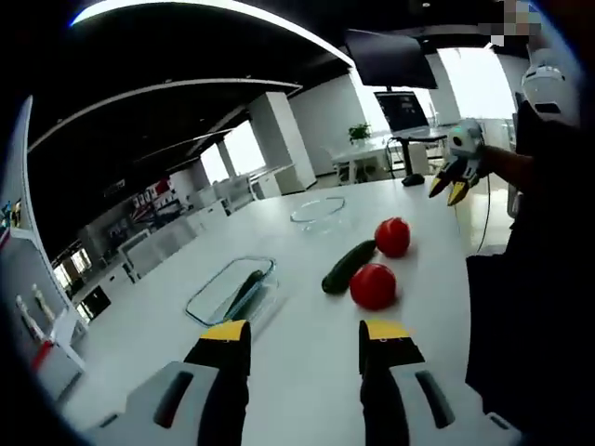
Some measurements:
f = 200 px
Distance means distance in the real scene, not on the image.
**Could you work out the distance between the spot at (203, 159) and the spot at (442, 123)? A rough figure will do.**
approximately 6.7 metres

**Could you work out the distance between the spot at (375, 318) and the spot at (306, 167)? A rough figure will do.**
approximately 4.6 metres

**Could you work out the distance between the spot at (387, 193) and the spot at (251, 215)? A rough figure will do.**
approximately 0.7 metres

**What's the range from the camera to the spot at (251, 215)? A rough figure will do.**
approximately 1.0 metres

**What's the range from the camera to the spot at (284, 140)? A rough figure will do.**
approximately 4.0 metres

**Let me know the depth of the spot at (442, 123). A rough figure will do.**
approximately 3.1 metres

